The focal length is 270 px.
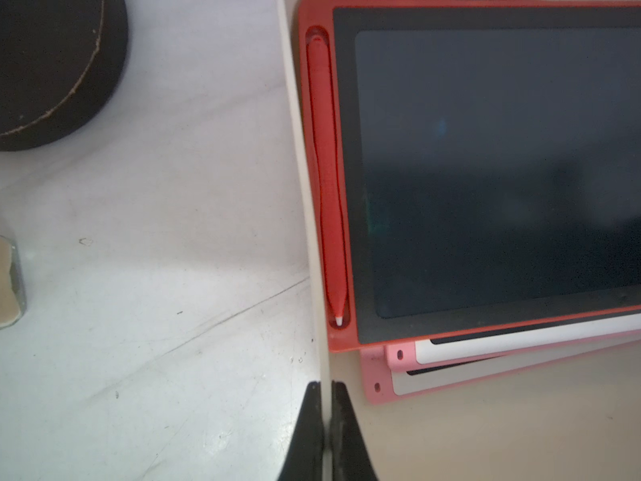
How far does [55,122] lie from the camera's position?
12.3 centimetres

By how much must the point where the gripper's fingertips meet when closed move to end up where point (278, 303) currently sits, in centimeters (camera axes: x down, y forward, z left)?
(-1.7, 5.7, 2.3)

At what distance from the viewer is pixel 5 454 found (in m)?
0.138

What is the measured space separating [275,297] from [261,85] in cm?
10.9

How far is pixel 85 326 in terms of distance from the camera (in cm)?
14.0

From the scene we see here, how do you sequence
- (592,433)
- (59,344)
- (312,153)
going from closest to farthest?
(312,153) → (59,344) → (592,433)

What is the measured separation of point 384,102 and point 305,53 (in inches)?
1.45

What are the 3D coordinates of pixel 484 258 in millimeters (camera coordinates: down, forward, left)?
(8, 123, -74)

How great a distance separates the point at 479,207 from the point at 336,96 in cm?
7.7

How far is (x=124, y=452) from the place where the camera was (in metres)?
0.145

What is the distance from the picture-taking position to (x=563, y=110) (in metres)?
0.123

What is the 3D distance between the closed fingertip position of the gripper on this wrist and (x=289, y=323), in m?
0.061

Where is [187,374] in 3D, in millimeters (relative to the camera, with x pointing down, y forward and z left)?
(69, 148, 73)

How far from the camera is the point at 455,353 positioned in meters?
0.140

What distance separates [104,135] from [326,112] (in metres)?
0.117

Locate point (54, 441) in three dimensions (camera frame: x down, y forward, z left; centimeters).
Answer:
(9.9, 14.1, 14.0)

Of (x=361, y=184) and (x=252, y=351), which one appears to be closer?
(x=361, y=184)

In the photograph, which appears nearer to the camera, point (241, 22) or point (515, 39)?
point (515, 39)

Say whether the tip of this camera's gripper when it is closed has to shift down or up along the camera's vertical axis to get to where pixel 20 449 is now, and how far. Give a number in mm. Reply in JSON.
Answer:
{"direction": "down", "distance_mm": 51}

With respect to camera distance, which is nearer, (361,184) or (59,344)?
(361,184)

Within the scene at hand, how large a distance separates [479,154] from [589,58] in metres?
0.068

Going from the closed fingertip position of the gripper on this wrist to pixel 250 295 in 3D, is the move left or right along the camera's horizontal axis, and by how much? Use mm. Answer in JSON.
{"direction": "left", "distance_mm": 39}

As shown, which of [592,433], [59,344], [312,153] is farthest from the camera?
[592,433]

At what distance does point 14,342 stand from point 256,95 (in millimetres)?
173

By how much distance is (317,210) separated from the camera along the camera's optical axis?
11.1 centimetres

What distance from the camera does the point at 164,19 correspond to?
13.9 centimetres

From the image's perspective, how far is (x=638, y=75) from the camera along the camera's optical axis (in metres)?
0.127
